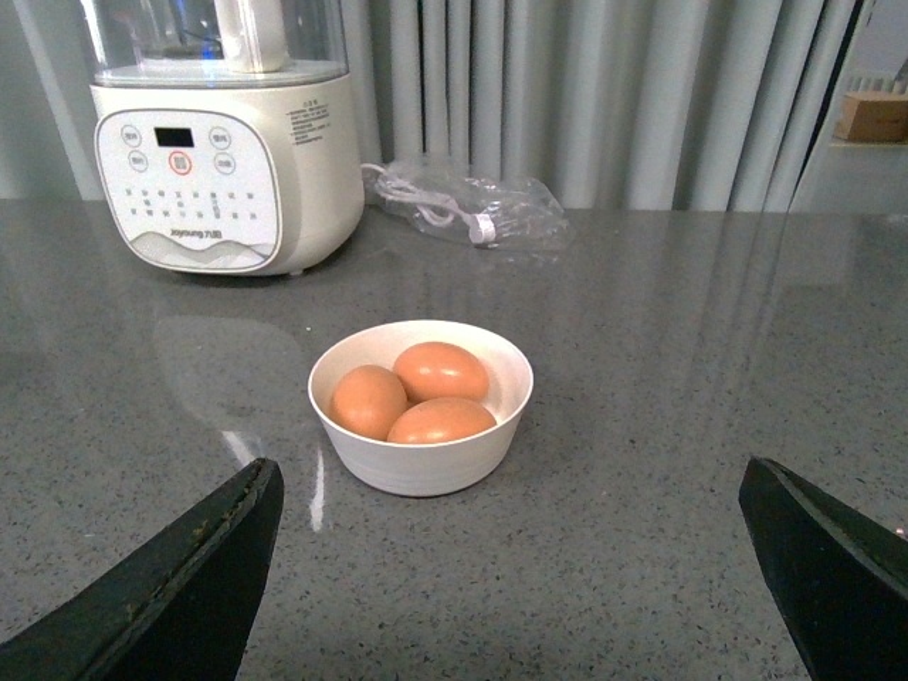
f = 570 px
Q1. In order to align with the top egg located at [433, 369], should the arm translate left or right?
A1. Left

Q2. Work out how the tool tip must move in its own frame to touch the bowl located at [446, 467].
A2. Left by 0.013 metres, then down by 0.114 metres, then forward by 0.128 metres

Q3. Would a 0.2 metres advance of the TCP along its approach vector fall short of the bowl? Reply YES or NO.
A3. NO

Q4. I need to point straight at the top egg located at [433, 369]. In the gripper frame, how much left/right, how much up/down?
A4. Left by 0.021 metres, then down by 0.102 metres

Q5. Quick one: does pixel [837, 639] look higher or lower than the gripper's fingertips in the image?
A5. Lower

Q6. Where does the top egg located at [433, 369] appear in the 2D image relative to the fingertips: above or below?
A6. Above

